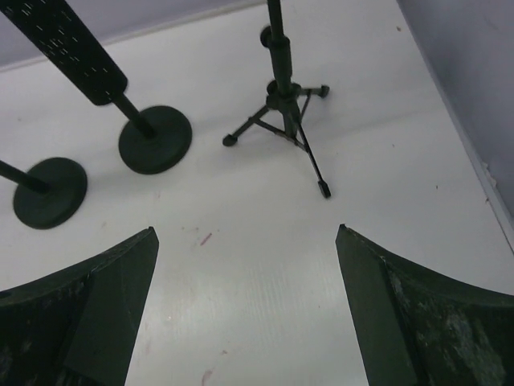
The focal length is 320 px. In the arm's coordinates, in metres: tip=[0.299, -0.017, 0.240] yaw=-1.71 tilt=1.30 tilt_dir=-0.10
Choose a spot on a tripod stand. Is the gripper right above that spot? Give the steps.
Tripod stand: at (284, 92)
Spot straight below the gripper: (288, 293)
Offset right in the image ≈ 0.015 m
Offset up in the image ≈ 0.185 m
Image right, in the arm's axes = (cos(yaw), sin(yaw)) = (cos(-1.71), sin(-1.71)) = (-0.139, -0.990)
Image up, in the arm's axes = (-sin(yaw), cos(yaw)) = (0.990, -0.139)
Move = offset right * image right + offset up * image up = 0.015 * (-0.139, -0.990) + 0.185 * (0.990, -0.139) = (0.181, -0.041) m
Goal = tip + move = (0.299, -0.017) + (0.181, -0.041) = (0.480, -0.058) m
Distance to move = sqrt(0.181^2 + (-0.041)^2) = 0.186 m
Lined up (within 0.02 m)? 0.186 >= 0.02, so no
